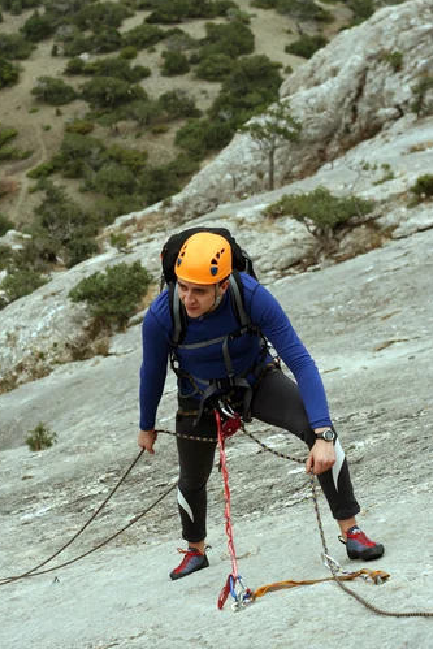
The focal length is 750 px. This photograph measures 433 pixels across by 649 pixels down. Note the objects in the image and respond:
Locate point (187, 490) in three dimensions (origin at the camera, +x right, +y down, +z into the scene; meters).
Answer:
(-0.18, 1.04, 4.75)

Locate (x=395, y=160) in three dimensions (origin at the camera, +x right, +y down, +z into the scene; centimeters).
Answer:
(610, -557, 2546)

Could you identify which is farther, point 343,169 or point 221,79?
point 221,79

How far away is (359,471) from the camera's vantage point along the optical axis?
6166 millimetres

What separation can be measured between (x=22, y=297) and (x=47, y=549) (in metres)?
18.6

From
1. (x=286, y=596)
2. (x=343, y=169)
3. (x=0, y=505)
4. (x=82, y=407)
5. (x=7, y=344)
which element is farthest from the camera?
(x=343, y=169)

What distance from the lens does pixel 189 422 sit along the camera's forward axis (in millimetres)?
4575

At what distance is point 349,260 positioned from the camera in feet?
60.5

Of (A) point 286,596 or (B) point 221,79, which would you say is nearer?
(A) point 286,596

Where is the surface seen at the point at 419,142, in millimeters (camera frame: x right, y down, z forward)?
(7404, -6644, 27310)

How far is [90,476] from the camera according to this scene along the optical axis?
798 centimetres

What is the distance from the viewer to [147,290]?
2059 centimetres

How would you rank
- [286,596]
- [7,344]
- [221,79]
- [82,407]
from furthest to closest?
1. [221,79]
2. [7,344]
3. [82,407]
4. [286,596]

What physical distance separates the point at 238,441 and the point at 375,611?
4.67 meters

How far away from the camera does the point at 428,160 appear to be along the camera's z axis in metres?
24.4

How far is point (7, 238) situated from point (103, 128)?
32.6 metres

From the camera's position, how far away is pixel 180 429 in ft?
15.2

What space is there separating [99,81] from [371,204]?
49.6m

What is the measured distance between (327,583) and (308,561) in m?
0.52

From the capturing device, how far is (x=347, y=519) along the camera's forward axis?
4216 millimetres

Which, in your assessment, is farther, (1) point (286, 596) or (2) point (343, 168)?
(2) point (343, 168)

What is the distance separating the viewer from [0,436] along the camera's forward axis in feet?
46.9

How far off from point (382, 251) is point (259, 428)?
1006cm
